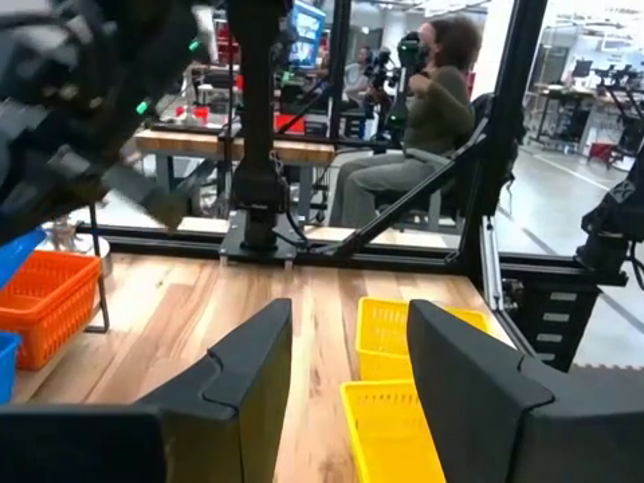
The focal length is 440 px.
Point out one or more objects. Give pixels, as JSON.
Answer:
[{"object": "person", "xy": [430, 113]}]

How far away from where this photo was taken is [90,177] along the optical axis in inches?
10.87

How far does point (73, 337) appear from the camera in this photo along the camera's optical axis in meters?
0.45

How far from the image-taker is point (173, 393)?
6.0 centimetres

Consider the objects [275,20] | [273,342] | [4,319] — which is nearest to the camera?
[273,342]

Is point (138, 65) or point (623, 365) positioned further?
point (623, 365)

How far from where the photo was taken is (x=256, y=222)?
736mm

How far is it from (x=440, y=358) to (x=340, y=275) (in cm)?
65.0

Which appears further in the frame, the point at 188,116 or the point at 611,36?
the point at 611,36

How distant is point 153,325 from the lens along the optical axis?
1.831 feet

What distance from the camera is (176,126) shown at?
6.247ft

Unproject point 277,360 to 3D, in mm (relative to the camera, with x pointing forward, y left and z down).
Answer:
(80, 8, 22)

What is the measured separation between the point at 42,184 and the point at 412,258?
0.63m

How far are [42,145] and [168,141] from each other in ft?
5.25

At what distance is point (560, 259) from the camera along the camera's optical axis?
2.699 feet

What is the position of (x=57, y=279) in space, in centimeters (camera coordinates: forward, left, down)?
(48.2, 29.8, 4.3)

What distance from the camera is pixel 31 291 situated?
48.6 centimetres
